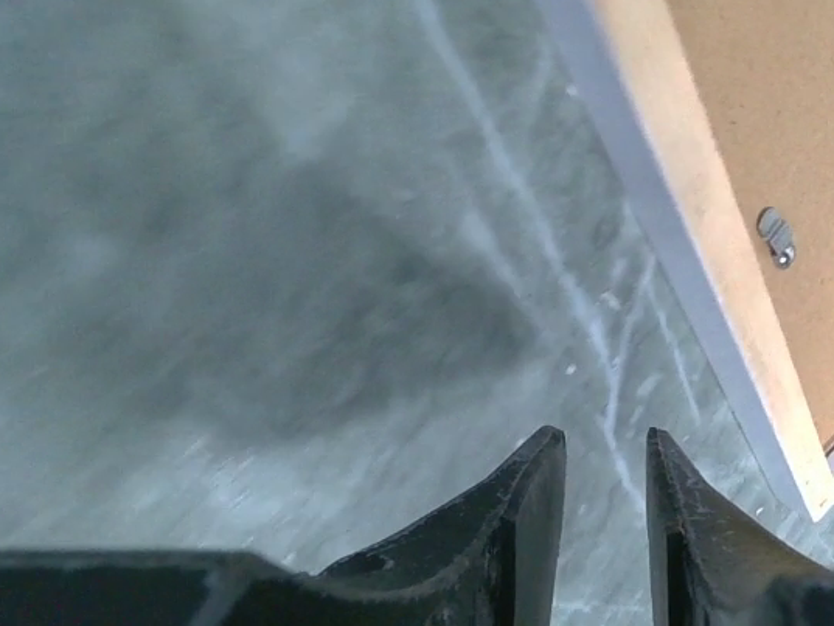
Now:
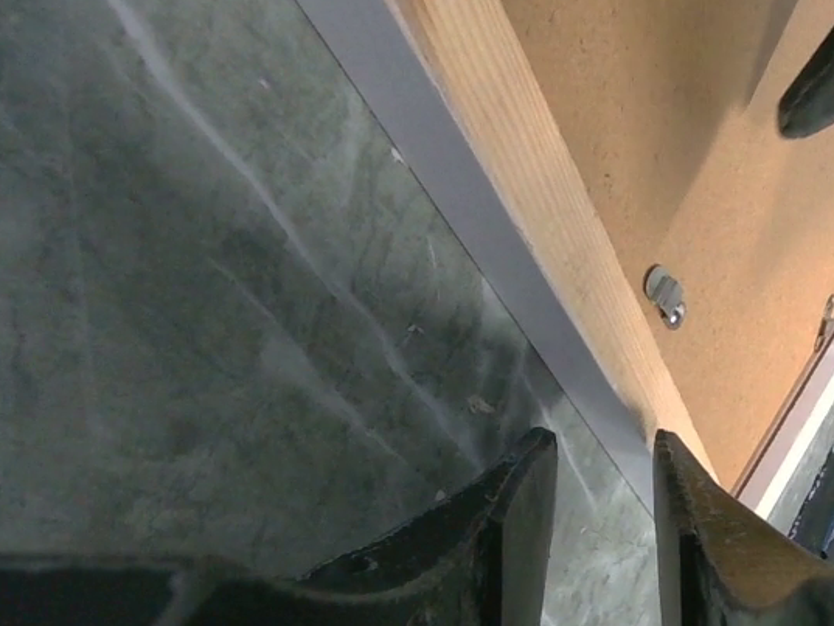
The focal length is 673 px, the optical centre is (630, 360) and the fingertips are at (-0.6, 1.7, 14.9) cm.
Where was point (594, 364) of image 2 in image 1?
[705, 279]
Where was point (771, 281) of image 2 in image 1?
out of view
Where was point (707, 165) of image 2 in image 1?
[827, 126]
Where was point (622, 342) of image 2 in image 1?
[731, 265]
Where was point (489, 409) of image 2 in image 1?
[618, 307]
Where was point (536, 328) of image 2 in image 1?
[662, 244]
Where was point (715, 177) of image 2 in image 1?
out of view
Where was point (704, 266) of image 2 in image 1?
[817, 217]
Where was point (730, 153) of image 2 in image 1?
out of view
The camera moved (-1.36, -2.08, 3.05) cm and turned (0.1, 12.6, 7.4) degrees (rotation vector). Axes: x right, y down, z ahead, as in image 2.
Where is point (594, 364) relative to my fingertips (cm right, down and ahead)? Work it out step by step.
Same point in image 1: (705, 279)
Lens distortion: small
With the camera's turn undone = (705, 279) rotated by (-0.1, -12.6, -7.4) degrees = (546, 281)
Disparity in y = 281 − 364 = -83 px
Pixels from centre = 281 − 360 = -79 px
Depth = (focal length × move down − pixels from centre × move ahead) / disparity = (673 × (-2.08) − (-79) × 3.05) / (-83) = (-1399.84 − (-240.95)) / (-83) = -1158.89 / (-83) = 14.0 cm
Right of the camera = (x − centre x) × depth / focal length = (594 − 630) × 14.0 / 673 = -0.7 cm
Down from the camera = (y − centre y) × depth / focal length = (364 − 360) × 14.0 / 673 = 0.1 cm
From the fingertips = (right, down, depth) − fingertips = (-0.7, 0.1, 14.0) − (-0.6, 1.7, 14.9) = (-0.1, -1.6, -0.9) cm
Would the fingertips close on that exact spot? maybe
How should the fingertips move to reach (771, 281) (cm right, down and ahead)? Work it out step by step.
Same point in image 1: out of view, so can't triangulate
Depth by eye ≈ 20.6 cm
Right of the camera = (x − centre x) × depth / focal length = (771 − 630) × 20.6 / 673 = 4.3 cm
Down from the camera = (y − centre y) × depth / focal length = (281 − 360) × 20.6 / 673 = -2.4 cm
From the fingertips = (right, down, depth) − fingertips = (4.3, -2.4, 20.6) − (-0.6, 1.7, 14.9) = (4.9, -4.1, 5.7) cm
Would the fingertips close on that exact spot? no
